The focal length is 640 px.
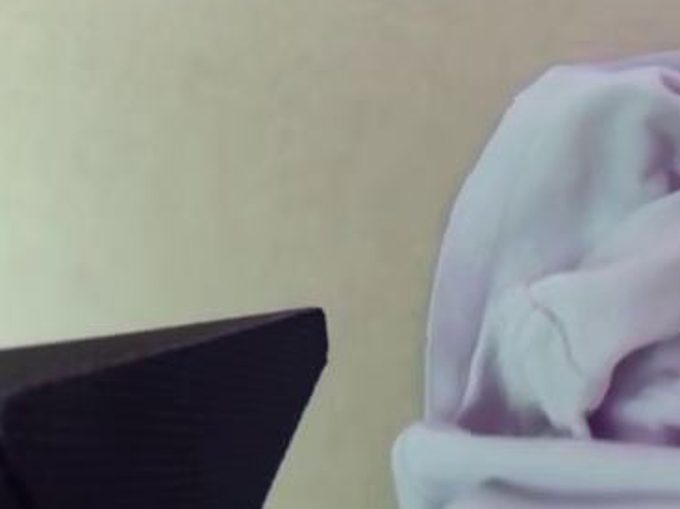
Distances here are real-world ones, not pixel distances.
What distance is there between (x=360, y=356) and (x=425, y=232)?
1.94 inches

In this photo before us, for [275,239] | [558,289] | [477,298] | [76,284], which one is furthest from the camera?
[76,284]

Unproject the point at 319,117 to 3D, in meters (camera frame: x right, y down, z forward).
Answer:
(-0.008, -0.050, 0.232)

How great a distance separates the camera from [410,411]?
0.217 m

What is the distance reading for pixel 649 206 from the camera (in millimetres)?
176

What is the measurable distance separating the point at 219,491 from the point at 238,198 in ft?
0.551

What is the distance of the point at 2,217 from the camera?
28.3 centimetres

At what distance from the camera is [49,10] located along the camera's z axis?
0.284 metres

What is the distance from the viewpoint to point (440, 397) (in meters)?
0.209

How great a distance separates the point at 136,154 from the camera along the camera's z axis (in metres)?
0.258

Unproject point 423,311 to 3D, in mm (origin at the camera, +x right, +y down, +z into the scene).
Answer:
(28, 20, 217)

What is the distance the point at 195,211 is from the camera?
247mm

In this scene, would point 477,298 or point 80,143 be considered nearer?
point 477,298

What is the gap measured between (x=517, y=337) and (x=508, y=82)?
8.9 centimetres

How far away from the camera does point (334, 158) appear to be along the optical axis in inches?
9.04

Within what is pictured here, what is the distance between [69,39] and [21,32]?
0.041 metres

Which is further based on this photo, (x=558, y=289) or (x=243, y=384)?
(x=558, y=289)

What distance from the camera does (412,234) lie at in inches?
8.62

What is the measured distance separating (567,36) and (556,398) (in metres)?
0.125

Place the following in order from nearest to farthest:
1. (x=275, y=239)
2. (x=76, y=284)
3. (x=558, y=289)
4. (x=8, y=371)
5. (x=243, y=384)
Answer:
(x=8, y=371) → (x=243, y=384) → (x=558, y=289) → (x=275, y=239) → (x=76, y=284)

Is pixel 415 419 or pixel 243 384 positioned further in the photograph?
pixel 415 419

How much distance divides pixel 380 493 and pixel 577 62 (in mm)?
170

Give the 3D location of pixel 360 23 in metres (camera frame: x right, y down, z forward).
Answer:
(0.005, -0.086, 0.229)
